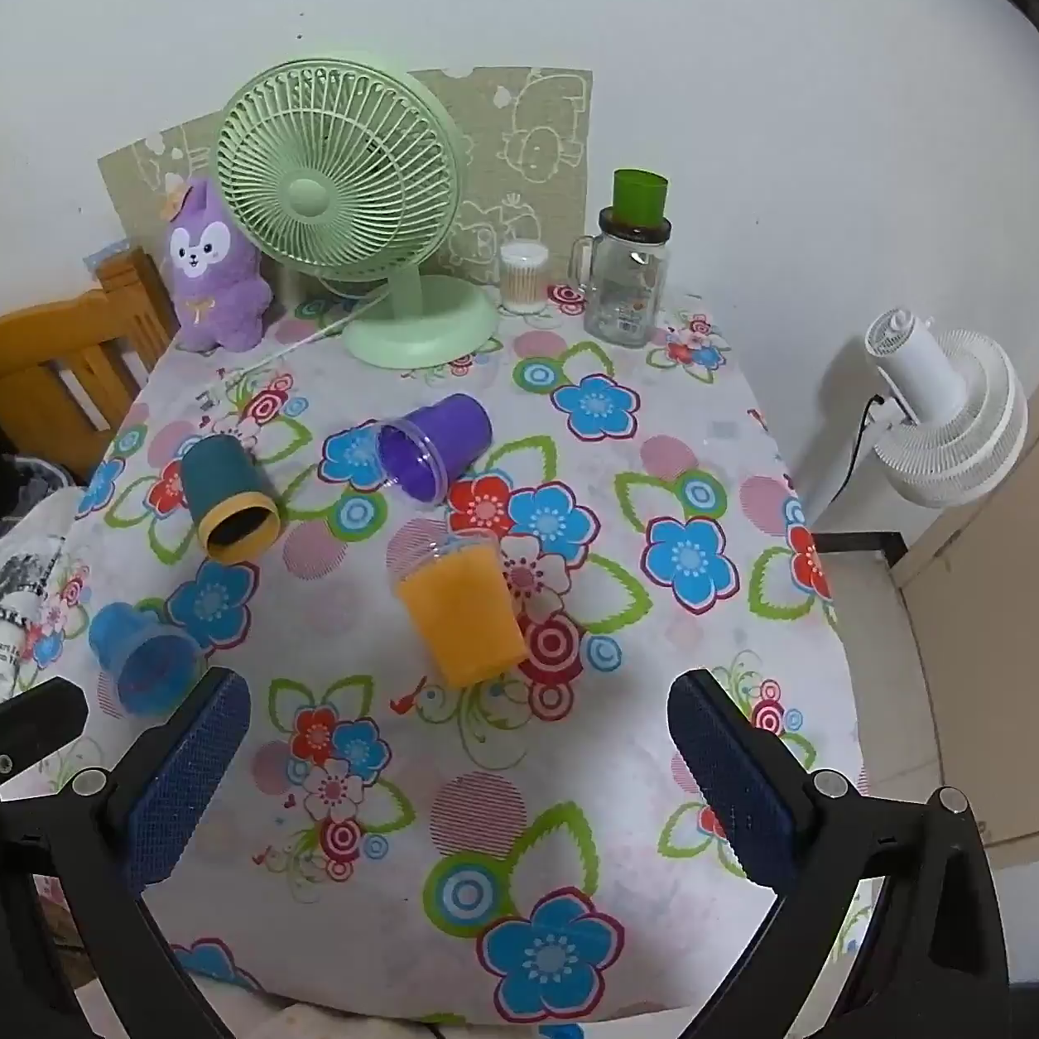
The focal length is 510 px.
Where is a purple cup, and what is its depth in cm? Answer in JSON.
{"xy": [425, 450], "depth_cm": 35.0}
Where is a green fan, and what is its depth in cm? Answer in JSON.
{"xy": [338, 158], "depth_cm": 28.3}
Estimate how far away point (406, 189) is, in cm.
30.8
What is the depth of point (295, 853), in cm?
26.5
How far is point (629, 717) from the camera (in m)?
0.301
